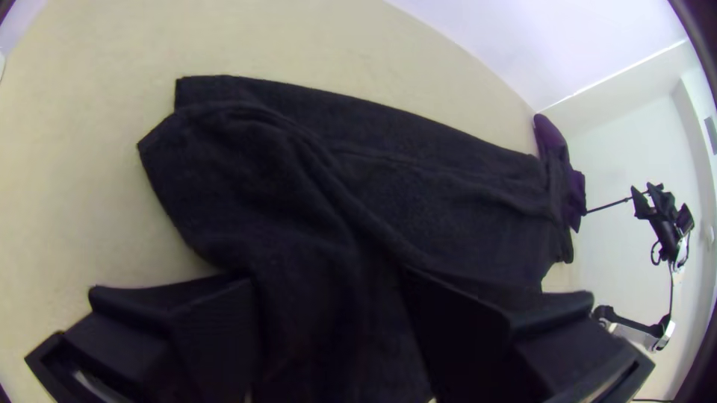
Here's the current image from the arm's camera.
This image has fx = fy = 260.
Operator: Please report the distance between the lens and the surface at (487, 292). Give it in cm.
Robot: ~6.2cm
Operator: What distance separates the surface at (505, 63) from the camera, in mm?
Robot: ~567mm
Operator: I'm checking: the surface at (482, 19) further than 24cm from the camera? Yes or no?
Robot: yes
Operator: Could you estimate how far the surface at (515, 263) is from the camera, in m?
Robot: ~0.226m
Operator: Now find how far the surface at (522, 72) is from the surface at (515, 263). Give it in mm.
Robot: ~749mm
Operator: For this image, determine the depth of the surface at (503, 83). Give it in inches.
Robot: ~15.4in
